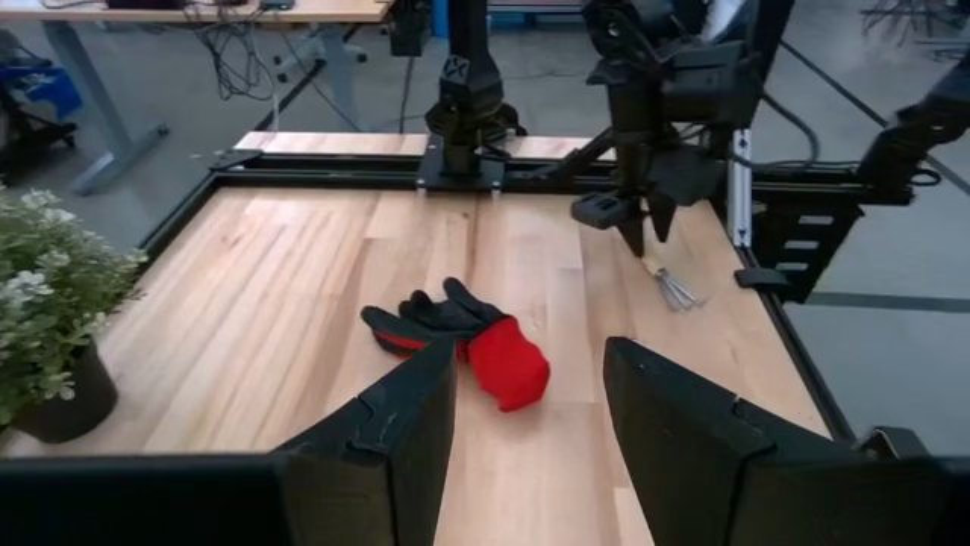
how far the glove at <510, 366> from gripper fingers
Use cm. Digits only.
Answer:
32.2
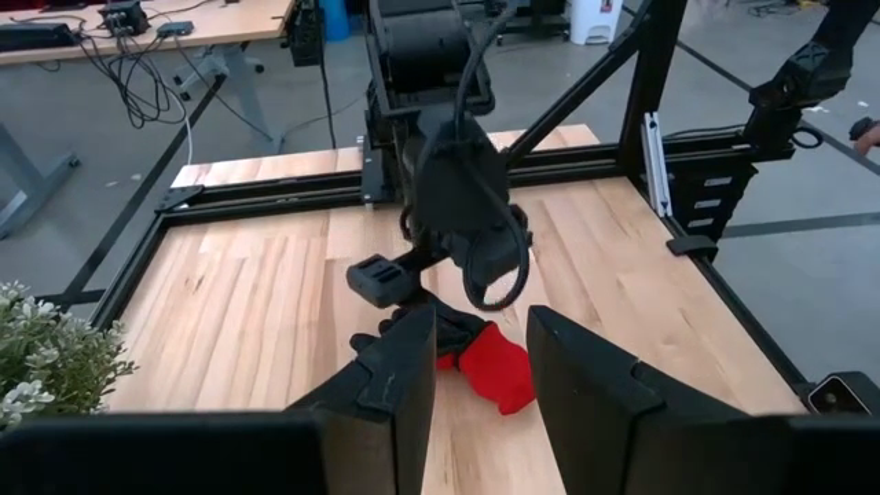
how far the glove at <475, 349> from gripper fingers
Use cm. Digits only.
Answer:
32.7
